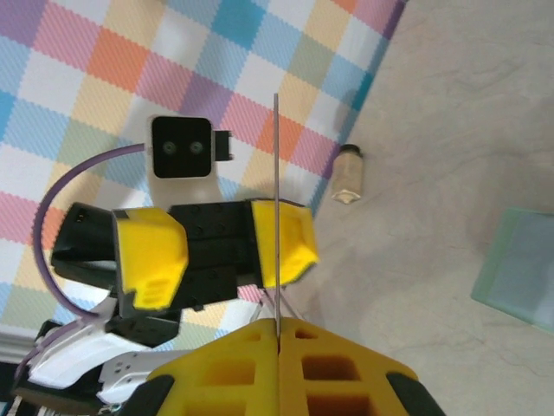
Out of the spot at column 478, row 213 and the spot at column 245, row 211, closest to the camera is the spot at column 245, row 211.
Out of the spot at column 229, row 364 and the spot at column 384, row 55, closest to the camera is the spot at column 229, row 364.
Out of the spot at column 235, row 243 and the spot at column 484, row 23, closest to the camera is the spot at column 235, row 243.
